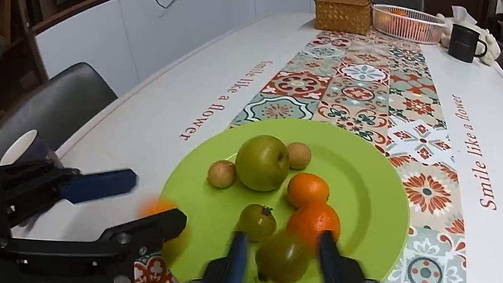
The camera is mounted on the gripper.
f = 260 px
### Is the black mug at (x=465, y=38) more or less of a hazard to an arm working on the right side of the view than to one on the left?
More

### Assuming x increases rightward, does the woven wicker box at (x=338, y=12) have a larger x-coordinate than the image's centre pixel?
Yes

